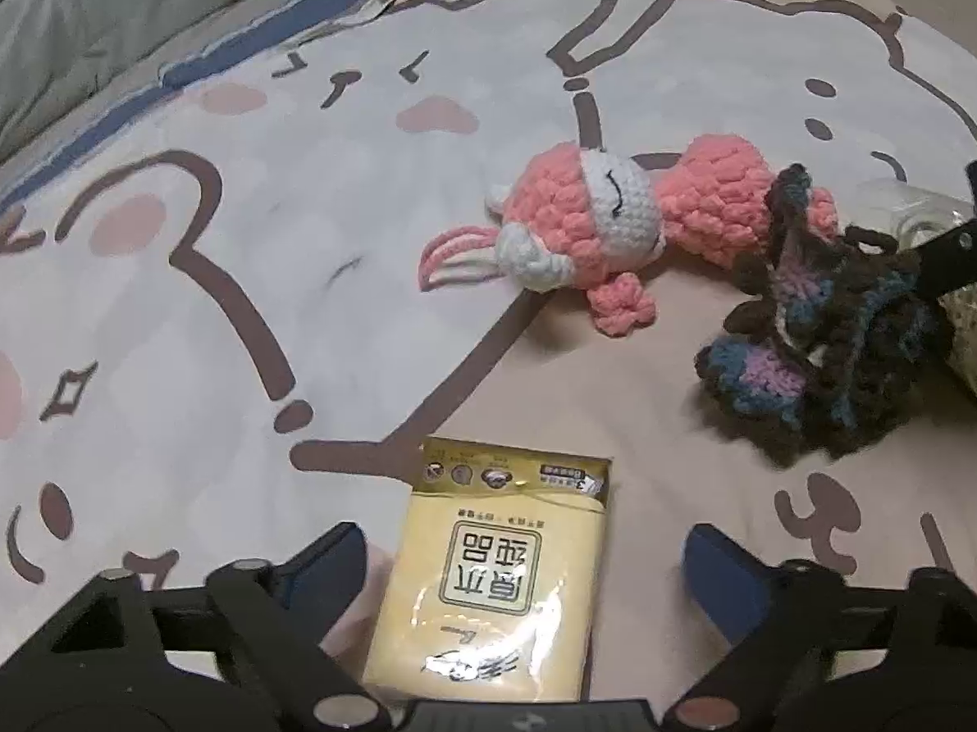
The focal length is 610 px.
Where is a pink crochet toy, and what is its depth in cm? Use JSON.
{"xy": [585, 215], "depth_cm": 19.9}
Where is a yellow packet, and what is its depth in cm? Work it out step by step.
Location: (485, 611)
Opposite edges: (393, 563), (593, 591)
Apparent span = sqrt((593 - 393)^2 + (591 - 563)^2) = 202 px
True span ≈ 5.2 cm
Depth = focal length * true span / apparent span = 610 * 5.2 / 202 = 15.7 cm
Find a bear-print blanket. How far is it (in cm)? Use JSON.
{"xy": [184, 356], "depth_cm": 21.5}
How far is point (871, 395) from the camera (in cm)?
17.3
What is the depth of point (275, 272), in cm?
23.6
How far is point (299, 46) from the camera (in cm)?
32.9
